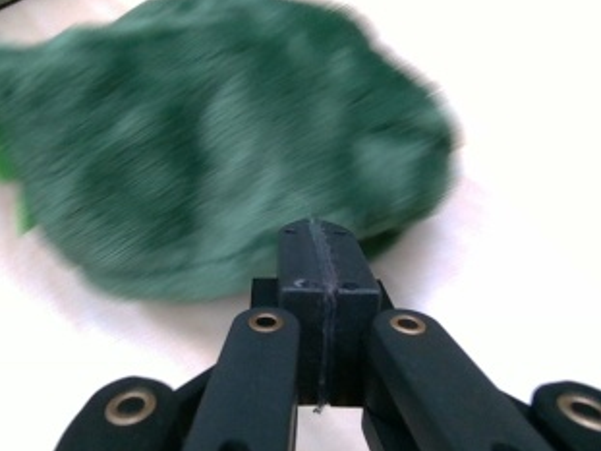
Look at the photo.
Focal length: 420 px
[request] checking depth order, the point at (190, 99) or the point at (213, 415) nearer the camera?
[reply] The point at (213, 415)
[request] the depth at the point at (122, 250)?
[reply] 12.5 cm
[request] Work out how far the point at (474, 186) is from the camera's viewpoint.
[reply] 17.5 cm
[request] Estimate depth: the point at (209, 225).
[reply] 11.8 cm
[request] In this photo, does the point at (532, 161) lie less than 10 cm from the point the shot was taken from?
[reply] No
